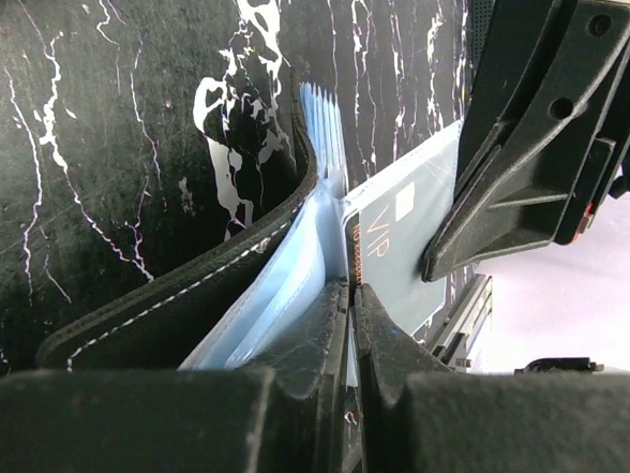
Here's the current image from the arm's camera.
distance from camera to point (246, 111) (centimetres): 18.6
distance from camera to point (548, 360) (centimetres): 43.0
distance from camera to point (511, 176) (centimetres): 17.3
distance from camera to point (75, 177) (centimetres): 12.7
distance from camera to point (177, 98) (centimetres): 15.5
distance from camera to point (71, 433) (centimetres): 3.3
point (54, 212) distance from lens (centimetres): 12.2
